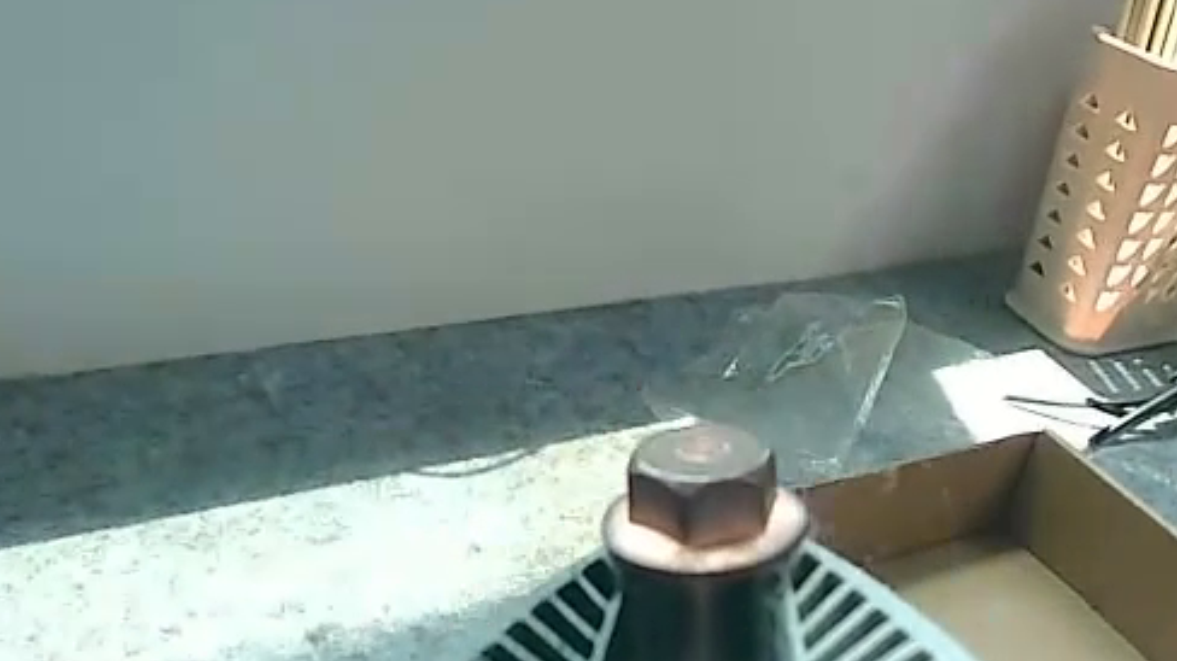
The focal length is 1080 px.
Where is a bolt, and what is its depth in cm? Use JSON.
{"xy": [700, 481], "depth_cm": 10.5}
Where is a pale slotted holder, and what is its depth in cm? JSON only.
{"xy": [1149, 203], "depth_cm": 55.6}
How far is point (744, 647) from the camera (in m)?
0.112
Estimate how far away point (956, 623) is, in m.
0.396
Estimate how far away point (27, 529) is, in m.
0.366
